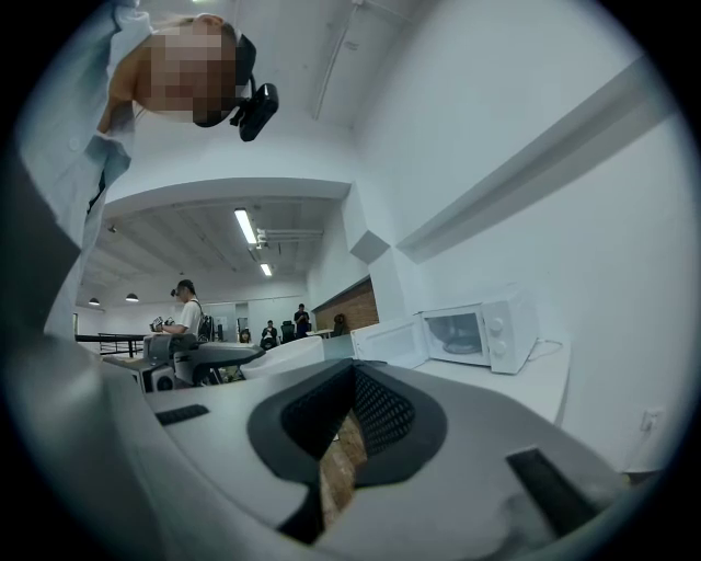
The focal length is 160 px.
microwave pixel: (481,330)
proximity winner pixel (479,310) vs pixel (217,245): pixel (479,310)
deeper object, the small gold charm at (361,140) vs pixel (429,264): small gold charm not visible
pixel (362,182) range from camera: 118 cm
